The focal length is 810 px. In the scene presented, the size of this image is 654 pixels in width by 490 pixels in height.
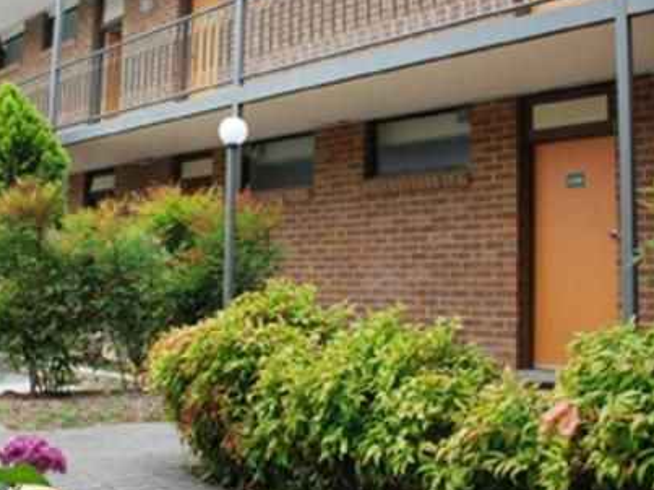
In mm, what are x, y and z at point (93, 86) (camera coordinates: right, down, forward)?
(-3476, -2354, 11888)

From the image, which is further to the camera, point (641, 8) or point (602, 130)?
point (602, 130)

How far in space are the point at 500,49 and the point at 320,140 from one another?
3.66 meters

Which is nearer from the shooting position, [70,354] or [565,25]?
[565,25]

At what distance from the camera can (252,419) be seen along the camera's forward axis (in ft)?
14.4

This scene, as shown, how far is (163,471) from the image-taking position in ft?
17.0

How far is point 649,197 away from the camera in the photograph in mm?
7007

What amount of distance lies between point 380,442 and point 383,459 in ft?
0.24

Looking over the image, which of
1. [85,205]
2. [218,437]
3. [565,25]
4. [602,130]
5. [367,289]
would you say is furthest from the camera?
[85,205]

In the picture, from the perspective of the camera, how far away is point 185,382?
497 centimetres

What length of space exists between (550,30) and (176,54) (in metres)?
6.64

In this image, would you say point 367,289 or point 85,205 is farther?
point 85,205

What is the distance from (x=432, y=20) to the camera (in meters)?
8.00

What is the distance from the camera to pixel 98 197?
14.3m

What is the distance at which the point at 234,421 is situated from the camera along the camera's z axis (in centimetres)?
458

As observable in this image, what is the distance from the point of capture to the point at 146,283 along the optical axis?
25.8 ft

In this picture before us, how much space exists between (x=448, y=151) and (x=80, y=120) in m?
6.23

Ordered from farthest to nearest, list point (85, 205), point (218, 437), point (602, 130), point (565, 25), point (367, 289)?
point (85, 205) → point (367, 289) → point (602, 130) → point (565, 25) → point (218, 437)

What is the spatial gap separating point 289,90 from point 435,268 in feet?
7.85

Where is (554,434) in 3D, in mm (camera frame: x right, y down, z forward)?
(803, 668, 2923)

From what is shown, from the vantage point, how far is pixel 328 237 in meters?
9.67

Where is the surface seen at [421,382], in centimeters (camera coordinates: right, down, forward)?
(42, 61, 364)

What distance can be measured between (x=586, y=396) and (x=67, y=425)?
4855 mm
